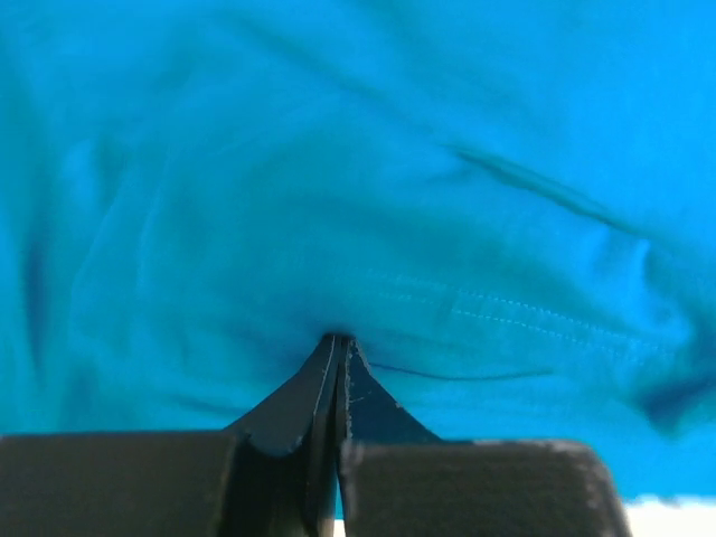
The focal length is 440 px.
**Question:** Let me know the depth of the teal cloth @ <358, 168>. Report lengths in m. Digits only.
**Answer:** 0.124

**Question:** how far away is point <38, 41> from the camera in this shot
Report lengths in m. Digits only.
**Answer:** 0.111

**Question:** What's the camera's distance to point <544, 278>? Report lengths in m. Digits only.
**Answer:** 0.132

**Question:** Distance of the teal cloth @ <358, 168> relative to point <38, 41>? Report lengths in m. Digits only.
**Answer:** 0.088

**Question:** Estimate the camera's range to point <488, 261>. Report lengths in m. Digits only.
**Answer:** 0.132

**Question:** distance from camera to point <449, 45>? Report lengths in m. Digits only.
**Answer:** 0.115

**Question:** For this image, determine the depth of point <366, 119>. Report lengths in m. Digits only.
**Answer:** 0.121

